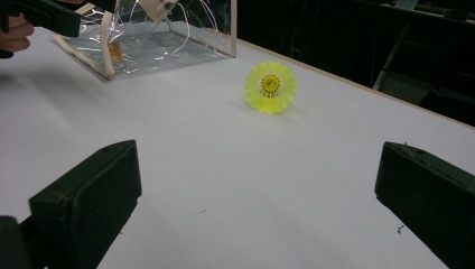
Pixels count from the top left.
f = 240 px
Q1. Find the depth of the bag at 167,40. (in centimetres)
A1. roughly 48.1 centimetres

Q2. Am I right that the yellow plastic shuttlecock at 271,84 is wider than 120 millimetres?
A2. no

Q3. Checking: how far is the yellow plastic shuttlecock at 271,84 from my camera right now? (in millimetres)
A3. roughly 306 millimetres

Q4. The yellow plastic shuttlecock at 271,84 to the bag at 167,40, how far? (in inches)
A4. roughly 11.0 inches

